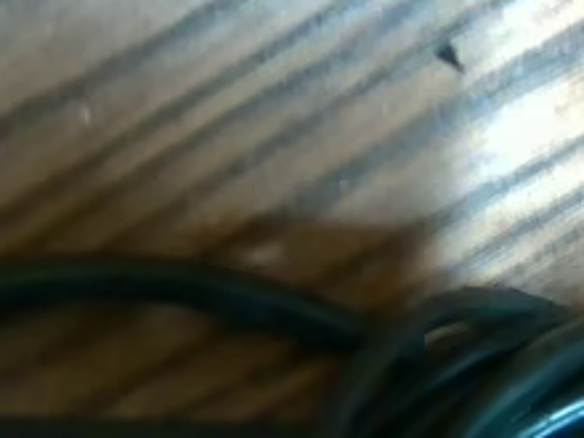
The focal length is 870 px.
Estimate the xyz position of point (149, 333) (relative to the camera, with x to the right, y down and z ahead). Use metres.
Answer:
(-0.016, 0.013, 0.095)

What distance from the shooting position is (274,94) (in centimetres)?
9.3

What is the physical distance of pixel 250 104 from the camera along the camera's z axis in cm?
9.3

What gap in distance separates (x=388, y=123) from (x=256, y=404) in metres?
0.04

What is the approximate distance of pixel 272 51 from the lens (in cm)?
9.2

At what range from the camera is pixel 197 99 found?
3.62 inches

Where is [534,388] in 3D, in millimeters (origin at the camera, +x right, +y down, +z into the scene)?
(25, 18, 88)

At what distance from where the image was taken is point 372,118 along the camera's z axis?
0.308ft

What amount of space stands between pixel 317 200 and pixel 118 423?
0.109 ft

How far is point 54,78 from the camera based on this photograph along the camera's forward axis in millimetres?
90

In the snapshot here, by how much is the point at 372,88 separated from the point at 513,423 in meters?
0.04

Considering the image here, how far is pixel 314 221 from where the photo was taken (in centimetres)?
9.5

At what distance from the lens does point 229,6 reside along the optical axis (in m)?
0.09

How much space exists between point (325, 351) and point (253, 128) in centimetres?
2.6

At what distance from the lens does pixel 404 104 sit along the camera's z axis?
0.09 metres

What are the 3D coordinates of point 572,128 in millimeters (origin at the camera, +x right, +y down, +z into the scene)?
(31, -10, 96)
